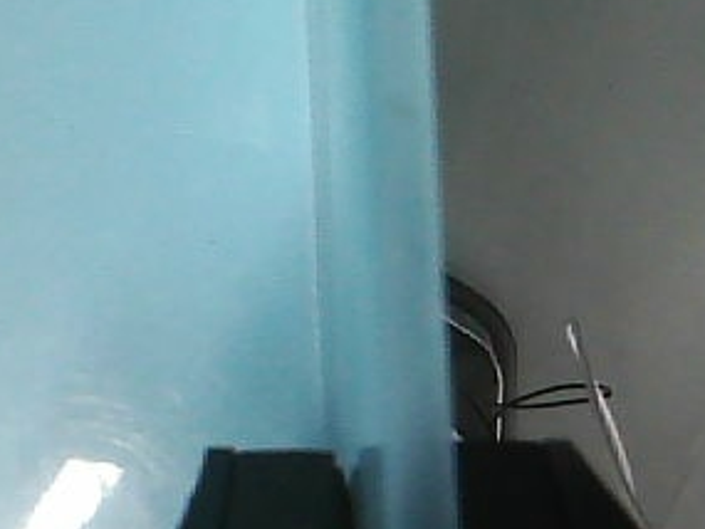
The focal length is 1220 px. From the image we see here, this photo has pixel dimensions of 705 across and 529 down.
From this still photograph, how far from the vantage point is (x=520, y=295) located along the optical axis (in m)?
1.08

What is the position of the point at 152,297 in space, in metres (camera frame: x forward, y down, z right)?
(0.179, 0.005, -0.029)

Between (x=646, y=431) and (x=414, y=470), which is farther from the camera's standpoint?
(x=646, y=431)

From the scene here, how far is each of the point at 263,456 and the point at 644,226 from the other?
3.105 ft

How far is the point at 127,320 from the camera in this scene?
179 millimetres

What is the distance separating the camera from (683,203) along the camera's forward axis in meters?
1.01

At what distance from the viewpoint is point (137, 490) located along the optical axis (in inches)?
7.01

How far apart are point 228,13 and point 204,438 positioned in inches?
2.46

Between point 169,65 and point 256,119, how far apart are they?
0.01 m

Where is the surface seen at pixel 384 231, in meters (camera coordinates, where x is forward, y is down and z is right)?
(0.126, -0.003, 0.003)

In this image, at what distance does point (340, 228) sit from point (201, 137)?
3.7cm

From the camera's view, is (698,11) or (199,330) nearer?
(199,330)

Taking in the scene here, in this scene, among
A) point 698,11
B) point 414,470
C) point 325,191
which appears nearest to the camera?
point 414,470

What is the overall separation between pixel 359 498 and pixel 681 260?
94.6cm

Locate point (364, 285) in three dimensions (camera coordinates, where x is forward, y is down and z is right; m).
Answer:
(0.131, 0.002, 0.001)

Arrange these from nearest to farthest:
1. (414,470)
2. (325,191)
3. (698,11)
(414,470), (325,191), (698,11)

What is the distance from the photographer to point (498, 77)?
42.26 inches

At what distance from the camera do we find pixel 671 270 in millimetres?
1013

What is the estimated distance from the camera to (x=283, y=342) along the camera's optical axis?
17.8 centimetres

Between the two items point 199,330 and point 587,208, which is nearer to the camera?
point 199,330

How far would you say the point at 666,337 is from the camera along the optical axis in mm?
1023

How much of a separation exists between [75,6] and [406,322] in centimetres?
8.5

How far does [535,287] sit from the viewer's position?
3.492ft
